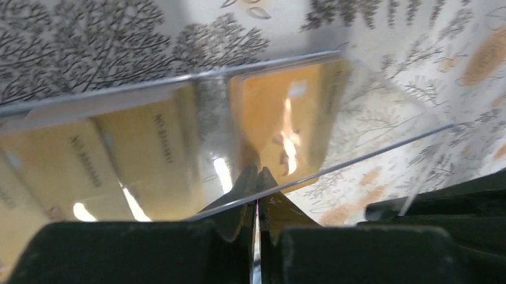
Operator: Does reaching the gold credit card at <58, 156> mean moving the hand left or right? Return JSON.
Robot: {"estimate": "left"}
